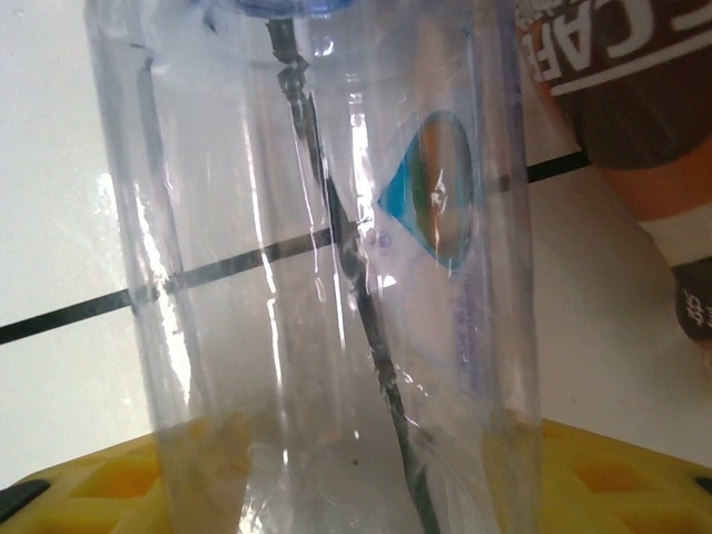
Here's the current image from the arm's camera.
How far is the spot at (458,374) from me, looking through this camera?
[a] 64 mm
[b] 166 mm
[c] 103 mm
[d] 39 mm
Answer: [c]
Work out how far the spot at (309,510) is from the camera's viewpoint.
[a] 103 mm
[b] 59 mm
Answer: [a]
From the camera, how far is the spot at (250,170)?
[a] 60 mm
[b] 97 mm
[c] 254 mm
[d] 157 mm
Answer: [b]
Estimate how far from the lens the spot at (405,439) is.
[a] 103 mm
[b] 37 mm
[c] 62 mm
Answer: [a]
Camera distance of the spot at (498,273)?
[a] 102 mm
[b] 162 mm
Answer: [a]
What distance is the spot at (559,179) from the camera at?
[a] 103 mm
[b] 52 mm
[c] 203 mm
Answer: [a]
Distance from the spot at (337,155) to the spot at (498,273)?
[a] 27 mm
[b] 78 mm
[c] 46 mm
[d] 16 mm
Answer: [c]
